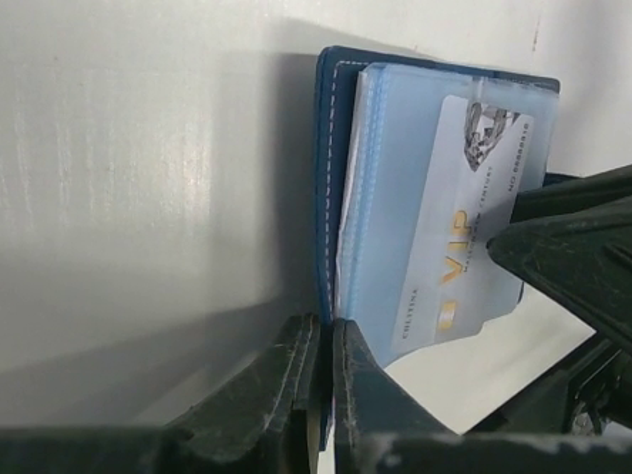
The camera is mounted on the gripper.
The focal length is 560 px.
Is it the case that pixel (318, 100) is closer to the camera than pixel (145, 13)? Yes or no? No.
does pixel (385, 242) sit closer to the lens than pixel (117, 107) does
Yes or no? No.
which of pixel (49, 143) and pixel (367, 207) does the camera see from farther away Pixel (367, 207) sits farther back.
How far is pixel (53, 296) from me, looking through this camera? It's 4.3 inches away.
